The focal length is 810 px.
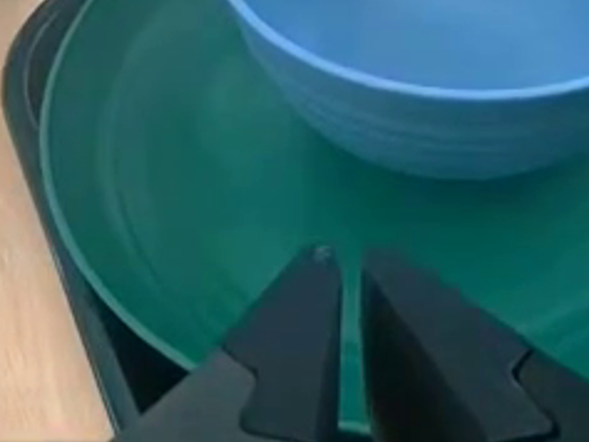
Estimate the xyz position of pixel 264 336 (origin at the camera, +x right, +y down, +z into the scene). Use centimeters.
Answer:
(-0.3, 1.1, 7.6)

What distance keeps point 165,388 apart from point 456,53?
0.153m

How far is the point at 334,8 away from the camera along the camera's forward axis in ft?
0.939

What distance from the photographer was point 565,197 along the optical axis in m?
0.263

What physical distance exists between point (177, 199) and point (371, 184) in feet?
0.213

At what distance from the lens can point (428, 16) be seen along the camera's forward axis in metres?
0.294

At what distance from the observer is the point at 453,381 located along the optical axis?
0.235ft

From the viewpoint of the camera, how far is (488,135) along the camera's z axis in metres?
0.201

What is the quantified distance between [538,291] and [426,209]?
0.143 feet

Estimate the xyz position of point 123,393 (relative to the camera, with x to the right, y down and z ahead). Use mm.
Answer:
(-47, 47, 226)

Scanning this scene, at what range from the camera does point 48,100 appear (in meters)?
0.267

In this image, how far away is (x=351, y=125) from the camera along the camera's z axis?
0.705 ft

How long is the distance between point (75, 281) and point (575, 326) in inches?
5.85

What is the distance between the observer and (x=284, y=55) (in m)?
0.205

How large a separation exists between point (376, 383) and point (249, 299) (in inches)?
6.01

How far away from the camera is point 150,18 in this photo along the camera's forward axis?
0.305 m

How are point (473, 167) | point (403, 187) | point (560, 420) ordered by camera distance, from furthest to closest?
point (403, 187) > point (473, 167) > point (560, 420)

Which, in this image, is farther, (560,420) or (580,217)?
(580,217)

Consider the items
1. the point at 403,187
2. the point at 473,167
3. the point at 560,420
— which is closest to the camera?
the point at 560,420

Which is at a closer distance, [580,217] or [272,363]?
[272,363]

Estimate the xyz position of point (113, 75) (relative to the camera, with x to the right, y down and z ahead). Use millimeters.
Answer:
(-65, -53, 288)

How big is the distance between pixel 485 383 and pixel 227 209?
0.676 ft

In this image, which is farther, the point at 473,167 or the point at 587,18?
the point at 587,18
